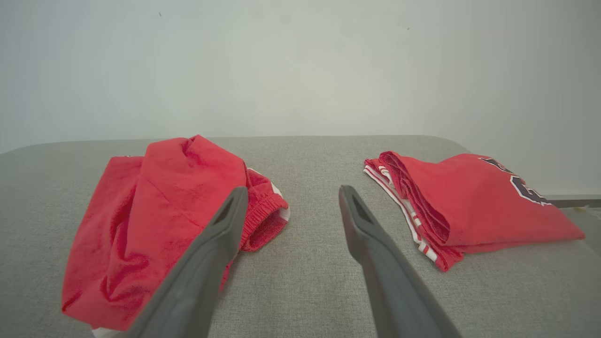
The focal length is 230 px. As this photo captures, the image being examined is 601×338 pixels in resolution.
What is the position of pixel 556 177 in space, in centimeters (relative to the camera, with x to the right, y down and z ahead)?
(82.5, -3.3, 69.9)

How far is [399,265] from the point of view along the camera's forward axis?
0.069 metres

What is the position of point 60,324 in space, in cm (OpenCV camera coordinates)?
(-20.5, 11.7, 18.0)

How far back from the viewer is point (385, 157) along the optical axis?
32.1 centimetres

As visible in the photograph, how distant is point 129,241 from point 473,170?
365 millimetres

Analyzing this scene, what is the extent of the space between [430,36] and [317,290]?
615mm

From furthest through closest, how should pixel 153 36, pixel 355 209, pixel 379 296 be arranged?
pixel 153 36
pixel 355 209
pixel 379 296

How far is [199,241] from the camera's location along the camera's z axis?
0.252 ft

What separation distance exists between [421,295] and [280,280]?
0.548 ft

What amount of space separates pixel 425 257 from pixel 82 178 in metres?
0.478

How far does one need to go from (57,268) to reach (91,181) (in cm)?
15.8

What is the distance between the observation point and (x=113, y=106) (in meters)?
0.617

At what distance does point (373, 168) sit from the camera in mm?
340

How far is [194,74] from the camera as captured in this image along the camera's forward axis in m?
0.574

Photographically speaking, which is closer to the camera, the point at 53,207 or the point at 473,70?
the point at 53,207

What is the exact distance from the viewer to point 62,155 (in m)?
0.414

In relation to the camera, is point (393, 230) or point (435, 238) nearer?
point (435, 238)

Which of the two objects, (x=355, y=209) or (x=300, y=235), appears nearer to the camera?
(x=355, y=209)

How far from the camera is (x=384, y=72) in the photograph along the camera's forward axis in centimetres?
56.3

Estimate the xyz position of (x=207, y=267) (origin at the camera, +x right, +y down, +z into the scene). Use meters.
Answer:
(-0.028, 0.024, 0.069)

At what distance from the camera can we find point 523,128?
0.623 metres

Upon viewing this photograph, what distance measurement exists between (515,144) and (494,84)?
21.0cm

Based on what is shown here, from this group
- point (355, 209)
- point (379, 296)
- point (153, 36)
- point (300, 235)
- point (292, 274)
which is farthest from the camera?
point (153, 36)
